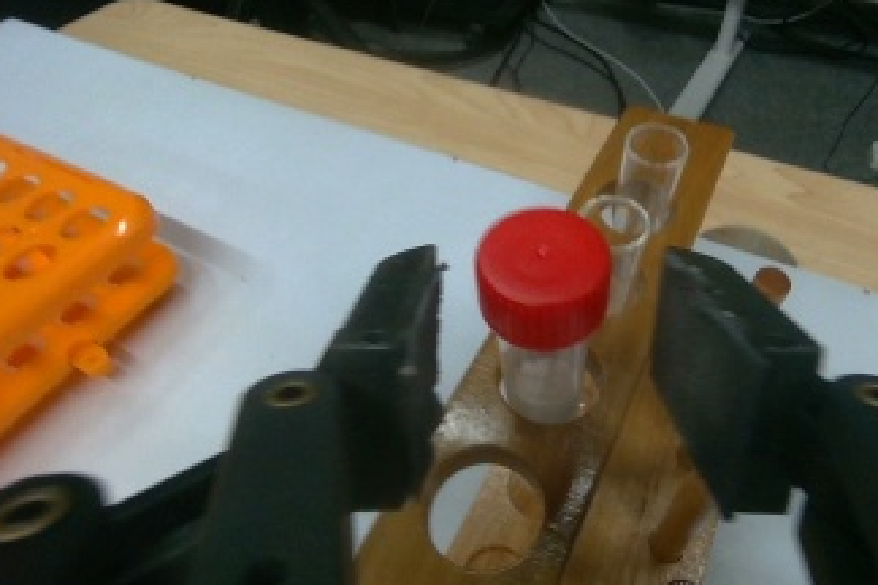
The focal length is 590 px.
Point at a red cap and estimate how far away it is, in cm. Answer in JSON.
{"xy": [543, 250], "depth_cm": 8.9}
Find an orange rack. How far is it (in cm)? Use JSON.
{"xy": [44, 266], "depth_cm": 20.7}
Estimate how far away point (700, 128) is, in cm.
18.4
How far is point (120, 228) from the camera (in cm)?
22.0
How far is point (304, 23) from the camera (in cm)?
146.0
